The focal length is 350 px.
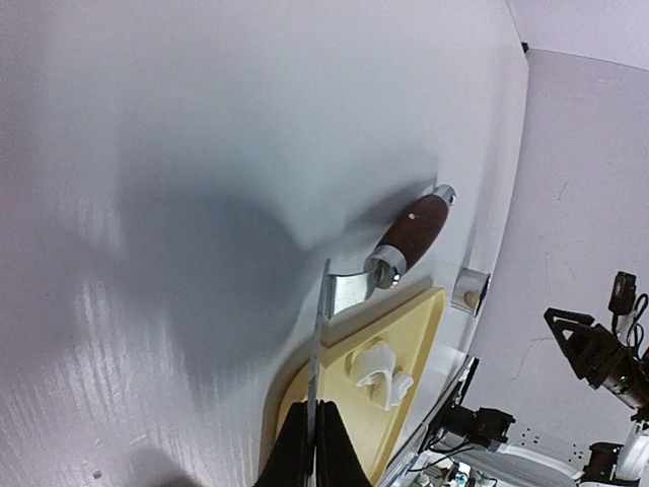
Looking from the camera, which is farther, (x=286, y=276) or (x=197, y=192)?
(x=286, y=276)

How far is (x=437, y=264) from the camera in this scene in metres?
0.309

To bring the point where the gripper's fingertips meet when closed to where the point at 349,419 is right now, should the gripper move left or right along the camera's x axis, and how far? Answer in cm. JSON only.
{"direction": "right", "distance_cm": 2.5}

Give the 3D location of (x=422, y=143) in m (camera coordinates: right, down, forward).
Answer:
(0.070, -0.062, 0.216)

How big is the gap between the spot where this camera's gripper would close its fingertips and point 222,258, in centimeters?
5.9

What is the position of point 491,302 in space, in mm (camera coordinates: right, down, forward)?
(412, 154, 732)

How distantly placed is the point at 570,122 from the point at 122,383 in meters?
0.825

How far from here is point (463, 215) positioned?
34.5cm

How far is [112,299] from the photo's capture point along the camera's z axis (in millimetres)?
85

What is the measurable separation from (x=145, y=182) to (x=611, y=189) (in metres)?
0.803

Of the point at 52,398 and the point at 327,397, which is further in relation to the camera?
the point at 327,397

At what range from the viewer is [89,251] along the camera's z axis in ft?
0.254

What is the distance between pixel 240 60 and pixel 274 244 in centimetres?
6.8

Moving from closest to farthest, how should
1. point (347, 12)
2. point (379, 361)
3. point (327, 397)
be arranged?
1. point (347, 12)
2. point (327, 397)
3. point (379, 361)

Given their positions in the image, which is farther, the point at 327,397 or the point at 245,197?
the point at 327,397

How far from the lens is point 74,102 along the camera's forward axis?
0.064m

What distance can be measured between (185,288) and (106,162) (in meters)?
0.047

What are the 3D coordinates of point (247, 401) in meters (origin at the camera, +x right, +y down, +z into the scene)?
(-0.031, 0.075, 0.144)

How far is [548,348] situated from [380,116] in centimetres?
76.6

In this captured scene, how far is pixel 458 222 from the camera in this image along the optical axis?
1.099 feet

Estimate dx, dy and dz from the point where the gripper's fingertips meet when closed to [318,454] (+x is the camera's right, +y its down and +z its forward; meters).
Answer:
(0.000, 0.000, -0.023)

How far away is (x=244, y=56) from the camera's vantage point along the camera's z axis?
98 mm

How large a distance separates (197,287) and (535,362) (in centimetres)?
83.8

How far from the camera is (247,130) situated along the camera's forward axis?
0.355ft

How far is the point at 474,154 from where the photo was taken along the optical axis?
32.7 cm

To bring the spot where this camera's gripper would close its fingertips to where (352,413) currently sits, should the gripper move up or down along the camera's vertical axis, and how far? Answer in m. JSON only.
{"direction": "down", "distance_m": 0.083}

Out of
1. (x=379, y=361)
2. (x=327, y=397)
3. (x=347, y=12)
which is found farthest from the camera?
(x=379, y=361)
